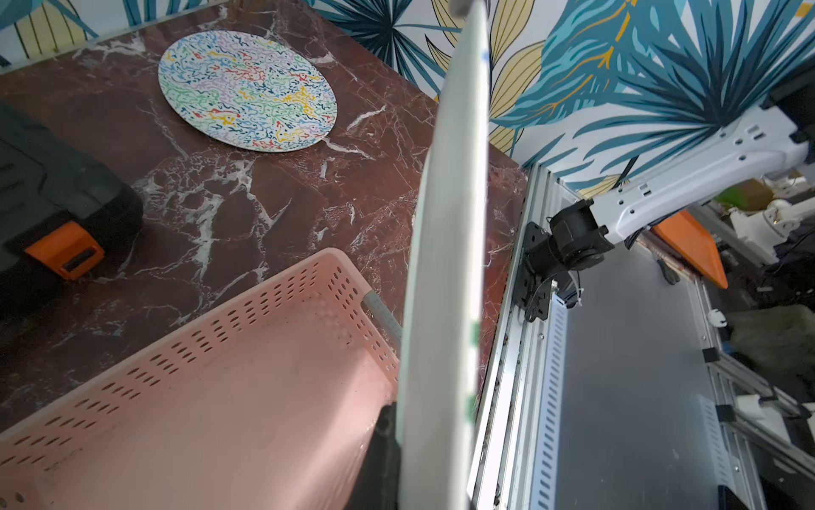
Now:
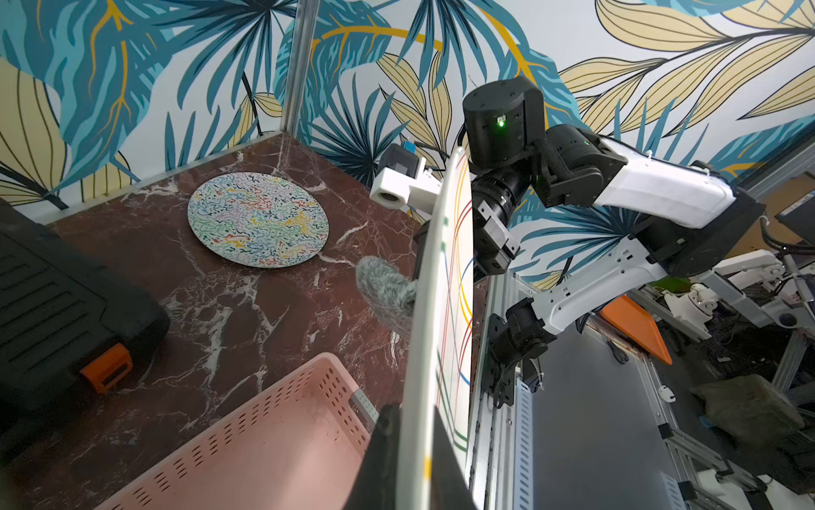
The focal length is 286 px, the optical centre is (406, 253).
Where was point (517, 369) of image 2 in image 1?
[554, 283]
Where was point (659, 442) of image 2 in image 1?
[701, 366]
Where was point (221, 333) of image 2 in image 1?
[211, 224]
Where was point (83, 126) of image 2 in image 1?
out of view
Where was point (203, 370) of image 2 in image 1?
[193, 263]
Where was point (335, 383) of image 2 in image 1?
[344, 283]
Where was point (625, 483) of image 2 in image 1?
[659, 402]
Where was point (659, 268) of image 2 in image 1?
[804, 151]
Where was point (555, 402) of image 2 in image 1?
[593, 319]
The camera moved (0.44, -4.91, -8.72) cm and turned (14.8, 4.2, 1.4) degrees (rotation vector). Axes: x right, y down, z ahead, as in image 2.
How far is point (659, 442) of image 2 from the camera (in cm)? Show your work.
Match in image 1: (701, 366)
Lens distortion: small, but non-square pixels can throw off triangulation
Depth by eye: about 68.3 cm
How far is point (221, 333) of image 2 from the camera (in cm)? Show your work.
Match in image 1: (211, 224)
Lens distortion: small
With the camera's turn undone = (211, 224) rotated by (-14.8, -4.2, -1.4) degrees = (177, 304)
Shift in x = 177 - 221 = -44 px
Pixels from centre = 177 - 406 = -229 px
Depth = (focal length * move right - pixels from centre * move ahead) / shift = (286 * 0.44 - (-229) * (-8.72)) / (-44) = (125.84 - 1996.88) / (-44) = -1871.04 / (-44) = 42.5 cm
